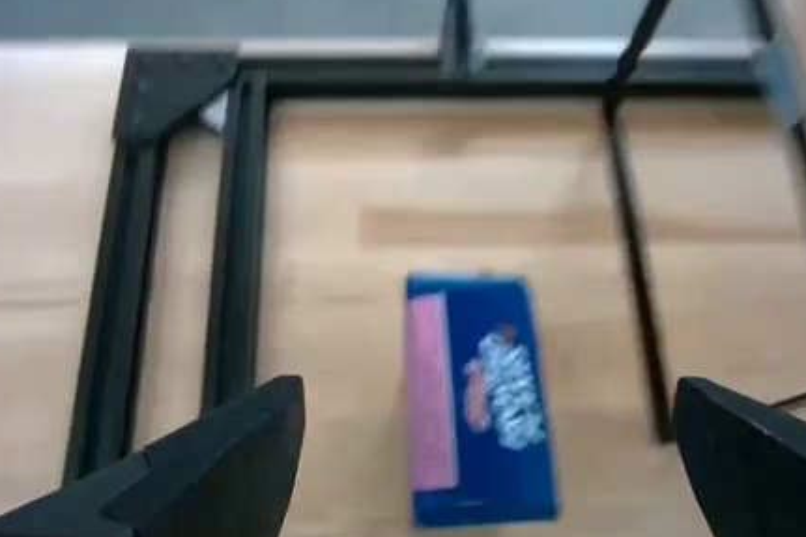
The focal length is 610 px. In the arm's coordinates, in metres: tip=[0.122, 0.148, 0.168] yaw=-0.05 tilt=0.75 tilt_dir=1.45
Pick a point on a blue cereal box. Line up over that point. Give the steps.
Blue cereal box: pixel (481, 399)
Going straight down, the gripper lands at: (463, 456)
Error right in the image ≈ 0.005 m
Error up in the image ≈ 0.016 m
Image right, in the arm's axes = (cos(yaw), sin(yaw)) = (cos(-0.05), sin(-0.05)) = (0.999, -0.050)
Image up, in the arm's axes = (-sin(yaw), cos(yaw)) = (0.050, 0.999)
Move = error right × image right + error up × image up = 0.005 × (0.999, -0.050) + 0.016 × (0.050, 0.999) = (0.006, 0.016) m
Target = tip + move = (0.122, 0.148) + (0.006, 0.016) = (0.128, 0.164) m
Length of the move = √(0.006² + 0.016²) = 0.017 m
Lined up before the move (within 0.02 m)? 0.017 < 0.02, so yes
